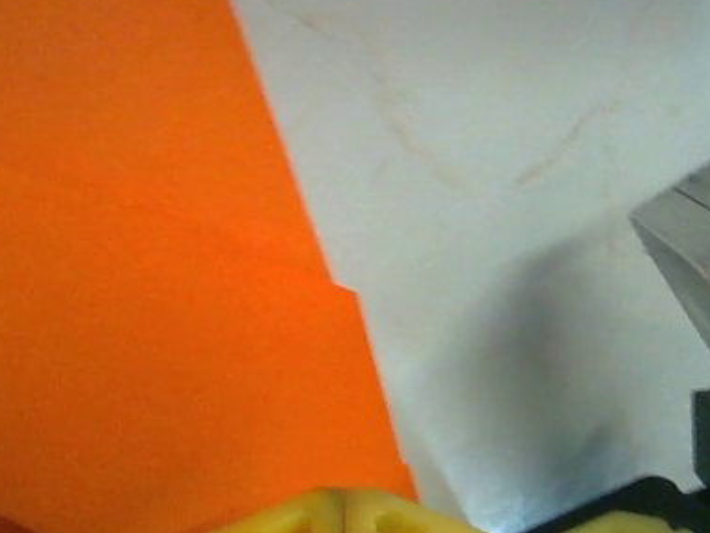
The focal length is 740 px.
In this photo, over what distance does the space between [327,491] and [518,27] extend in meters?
0.10

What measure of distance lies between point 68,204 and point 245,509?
0.06 m

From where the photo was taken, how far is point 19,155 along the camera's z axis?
0.09 m

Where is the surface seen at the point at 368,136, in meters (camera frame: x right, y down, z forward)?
(0.002, -0.022, 0.126)

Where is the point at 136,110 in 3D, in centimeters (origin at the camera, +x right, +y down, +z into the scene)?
(-2.9, -2.1, 9.7)

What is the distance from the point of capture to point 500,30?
14.6 cm

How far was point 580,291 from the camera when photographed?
7.07 inches

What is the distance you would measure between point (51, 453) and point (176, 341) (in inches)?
0.87

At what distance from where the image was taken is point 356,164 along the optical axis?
4.93 inches

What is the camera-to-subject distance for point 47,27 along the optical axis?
88mm

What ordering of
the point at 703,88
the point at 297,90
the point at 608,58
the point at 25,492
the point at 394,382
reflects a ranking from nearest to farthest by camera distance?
the point at 25,492 < the point at 297,90 < the point at 394,382 < the point at 608,58 < the point at 703,88

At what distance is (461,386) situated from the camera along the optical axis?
153 millimetres

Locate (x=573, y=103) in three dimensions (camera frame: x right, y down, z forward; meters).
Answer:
(0.049, -0.037, 0.166)

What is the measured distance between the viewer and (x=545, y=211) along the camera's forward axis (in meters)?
0.17

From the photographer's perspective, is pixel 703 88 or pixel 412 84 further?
pixel 703 88

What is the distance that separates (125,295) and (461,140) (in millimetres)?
74

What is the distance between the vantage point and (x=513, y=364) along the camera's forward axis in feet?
0.54

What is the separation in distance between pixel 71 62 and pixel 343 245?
0.05 m

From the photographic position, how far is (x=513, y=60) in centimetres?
15.0

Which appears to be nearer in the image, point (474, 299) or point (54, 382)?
point (54, 382)

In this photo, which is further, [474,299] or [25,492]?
[474,299]

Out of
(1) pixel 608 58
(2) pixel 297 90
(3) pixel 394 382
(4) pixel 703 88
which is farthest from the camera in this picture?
(4) pixel 703 88
